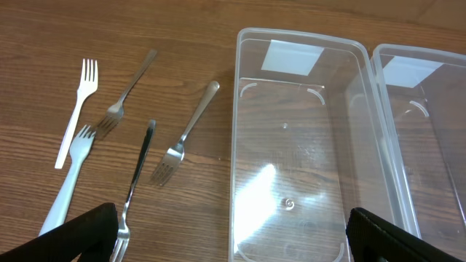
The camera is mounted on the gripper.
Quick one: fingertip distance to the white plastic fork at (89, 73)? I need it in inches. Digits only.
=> 15.1
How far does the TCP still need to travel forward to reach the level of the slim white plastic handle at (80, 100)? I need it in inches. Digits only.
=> 10.5
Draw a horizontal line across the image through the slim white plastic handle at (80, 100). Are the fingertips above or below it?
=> below
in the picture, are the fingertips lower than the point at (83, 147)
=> yes
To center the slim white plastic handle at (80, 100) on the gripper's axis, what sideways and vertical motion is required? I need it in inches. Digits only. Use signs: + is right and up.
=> [-9.1, -1.7]
